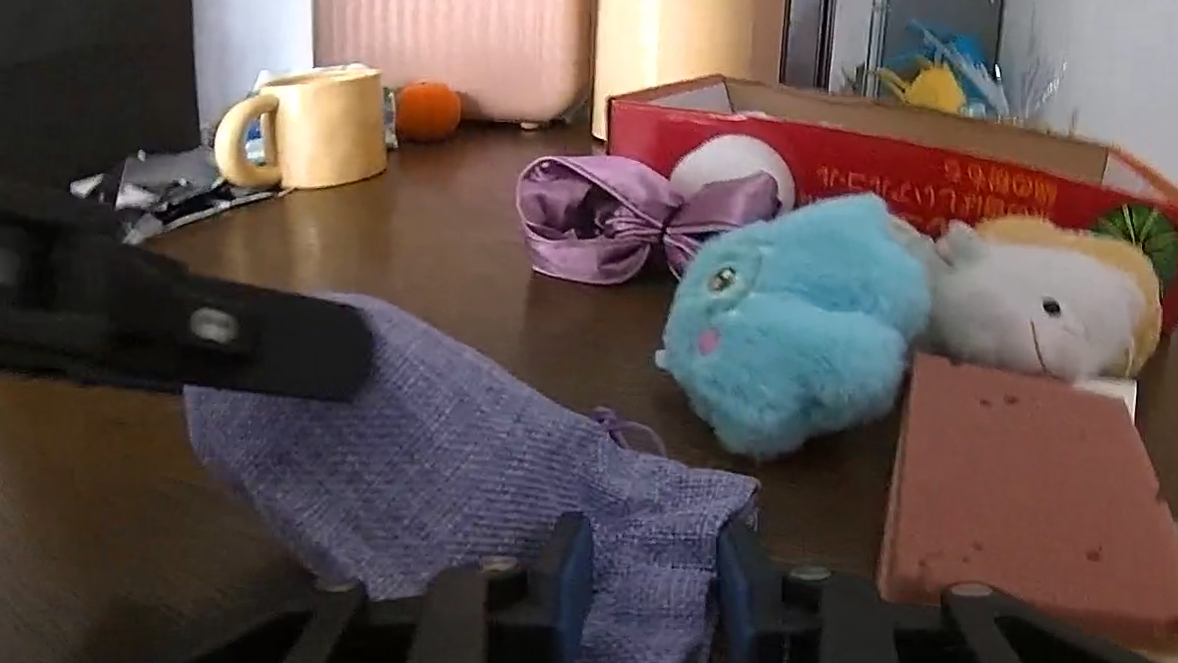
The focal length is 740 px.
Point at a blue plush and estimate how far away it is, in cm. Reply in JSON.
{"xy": [793, 324], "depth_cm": 21.1}
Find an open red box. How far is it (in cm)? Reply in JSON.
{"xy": [902, 164], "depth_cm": 35.1}
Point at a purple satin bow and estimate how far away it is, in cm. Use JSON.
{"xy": [613, 224], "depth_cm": 33.1}
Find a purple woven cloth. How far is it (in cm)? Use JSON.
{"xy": [413, 443], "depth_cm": 14.4}
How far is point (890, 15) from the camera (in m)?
2.81
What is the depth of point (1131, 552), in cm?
13.1
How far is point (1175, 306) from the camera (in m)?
0.32
